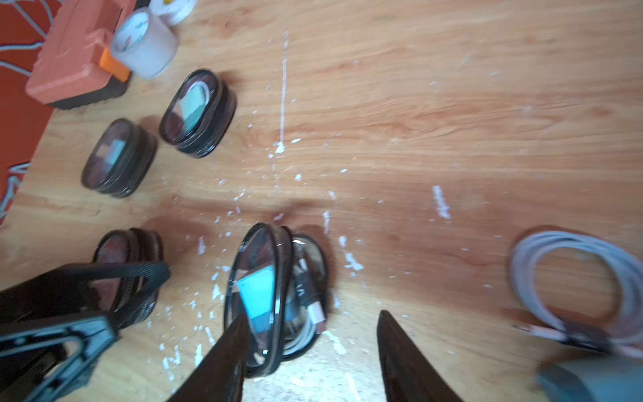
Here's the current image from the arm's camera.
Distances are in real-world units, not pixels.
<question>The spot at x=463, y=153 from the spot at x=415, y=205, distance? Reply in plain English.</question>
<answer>Looks like 2.4 inches.</answer>
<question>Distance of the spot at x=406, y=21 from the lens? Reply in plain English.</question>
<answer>10.1 inches, roughly.</answer>
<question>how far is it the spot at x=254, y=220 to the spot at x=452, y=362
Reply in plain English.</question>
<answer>They're about 8.2 inches apart.</answer>
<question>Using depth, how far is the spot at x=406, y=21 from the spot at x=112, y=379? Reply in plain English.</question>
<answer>Roughly 19.7 inches.</answer>
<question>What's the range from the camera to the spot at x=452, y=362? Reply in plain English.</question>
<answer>Its depth is about 6.4 inches.</answer>
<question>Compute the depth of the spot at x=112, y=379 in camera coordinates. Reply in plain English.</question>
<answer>9.9 inches from the camera.</answer>
